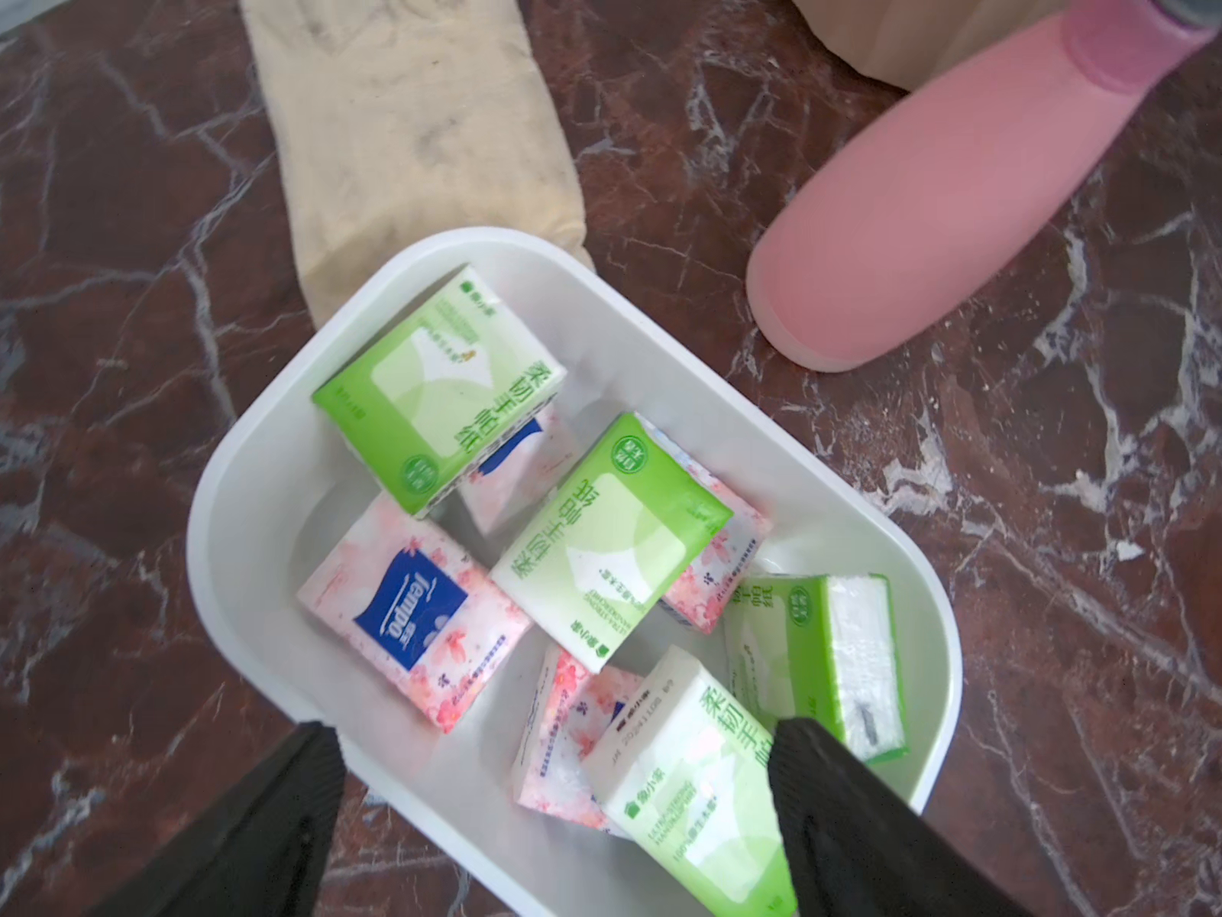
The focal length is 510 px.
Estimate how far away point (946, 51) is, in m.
0.279
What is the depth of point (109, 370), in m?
0.221
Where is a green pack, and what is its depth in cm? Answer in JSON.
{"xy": [809, 628], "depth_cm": 17.0}
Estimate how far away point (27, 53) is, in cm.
24.3
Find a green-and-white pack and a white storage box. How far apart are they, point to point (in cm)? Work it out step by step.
Green-and-white pack: pixel (458, 377), depth ≈ 17.9 cm
White storage box: pixel (285, 488), depth ≈ 19.6 cm
Offset across the image ≈ 7.9 cm
Depth offset = 19.6 - 17.9 = 1.7 cm
Straight-line distance = √(offset across the image² + depth offset²) = √(7.9² + 1.7²) = 8.1 cm
